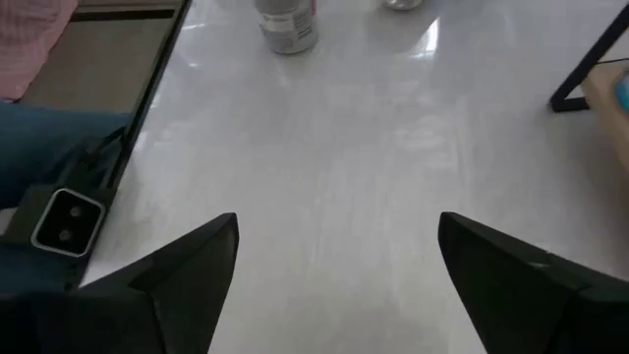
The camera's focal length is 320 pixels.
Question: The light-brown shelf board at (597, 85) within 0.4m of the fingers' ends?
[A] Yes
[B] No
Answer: A

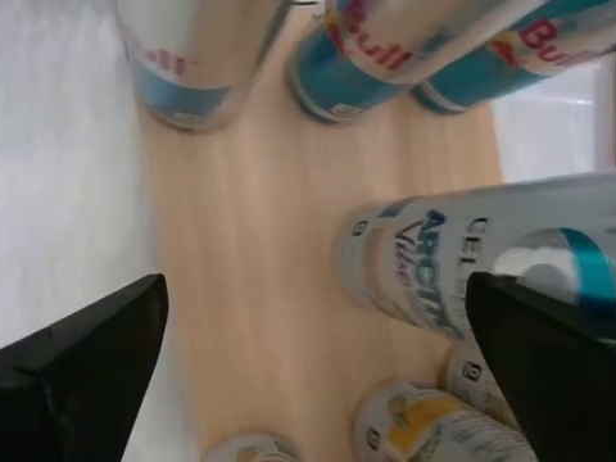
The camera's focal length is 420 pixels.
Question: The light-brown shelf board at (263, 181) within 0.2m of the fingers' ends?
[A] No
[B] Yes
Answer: B

